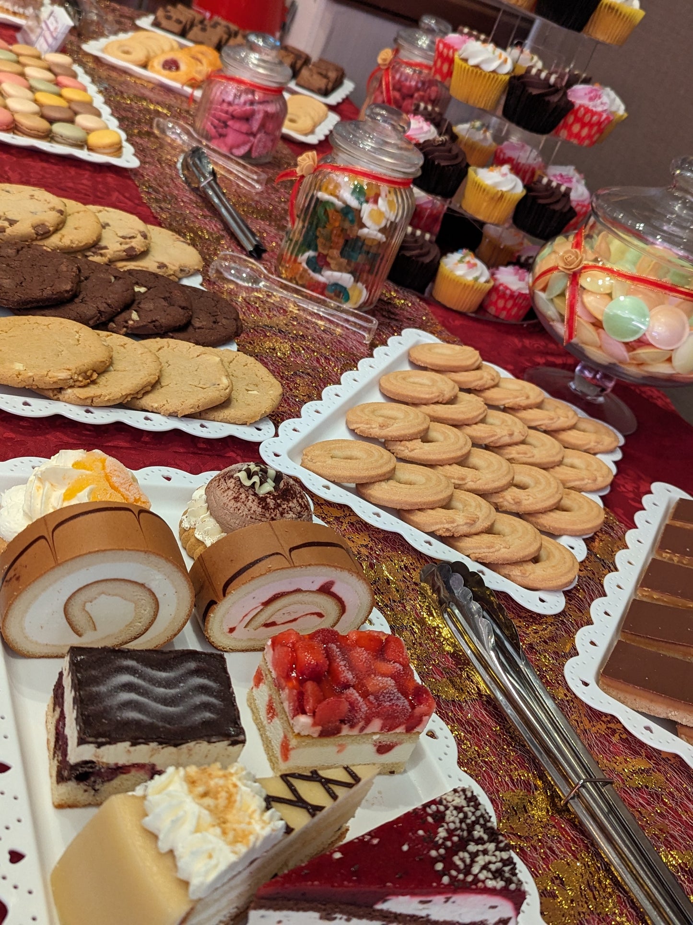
The white scalloped-edge tray at (387, 519): how much farther than the chocolate cake slice at (137, 720)? Measure in centimeters. Digits only.
20.5

The surface at (218, 88): how much farther than the red ribbon bow on jar at (314, 165)? Measure in centimeters. Digits only.
17.3

The tray of pastry at (440, 475): how much farther than the strawberry topped cake slice at (338, 701)? Measure in centimeters. Digits only.
20.3

The surface at (532, 107): how much farther than the surface at (639, 670)? Measure in centimeters. Digits only.
30.5

